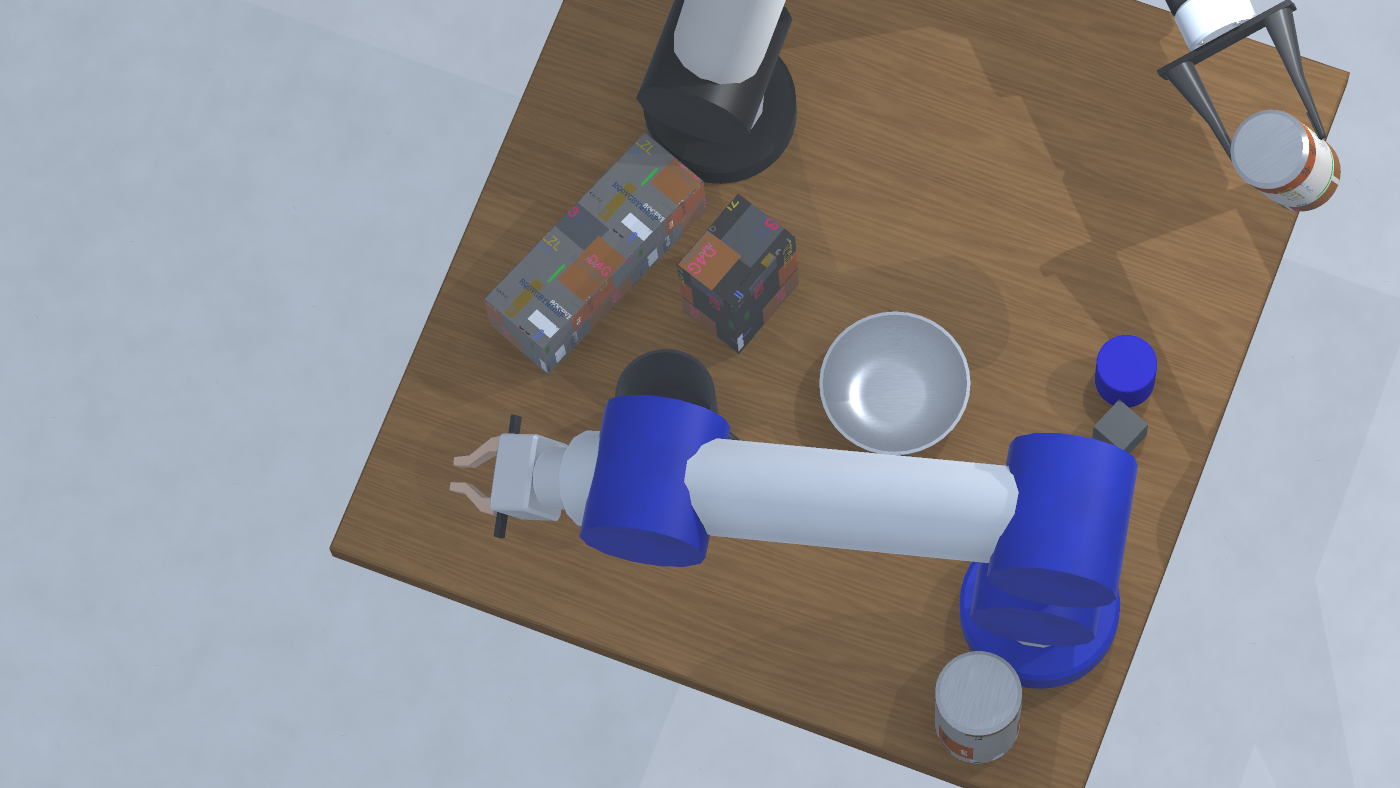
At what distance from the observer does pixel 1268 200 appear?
13.926 feet

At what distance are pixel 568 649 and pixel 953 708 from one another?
1.138 metres

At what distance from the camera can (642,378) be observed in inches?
164.00

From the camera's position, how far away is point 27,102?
5.307 metres

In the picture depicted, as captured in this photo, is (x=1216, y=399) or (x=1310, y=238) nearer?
(x=1216, y=399)

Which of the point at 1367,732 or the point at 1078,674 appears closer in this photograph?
the point at 1078,674

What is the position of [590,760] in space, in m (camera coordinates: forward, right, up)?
(5.041, -0.117, -0.393)

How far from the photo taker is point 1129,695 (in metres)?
5.035

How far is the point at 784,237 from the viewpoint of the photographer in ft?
13.518

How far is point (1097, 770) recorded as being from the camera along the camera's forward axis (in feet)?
16.442

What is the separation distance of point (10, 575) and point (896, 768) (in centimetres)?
99.0

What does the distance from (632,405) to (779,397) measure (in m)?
0.329

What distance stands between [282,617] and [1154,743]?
0.951 m

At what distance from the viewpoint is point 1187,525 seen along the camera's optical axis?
5.090m

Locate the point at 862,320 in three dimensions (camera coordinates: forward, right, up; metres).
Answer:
(4.190, 0.145, 0.065)

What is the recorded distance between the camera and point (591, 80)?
4.312 metres
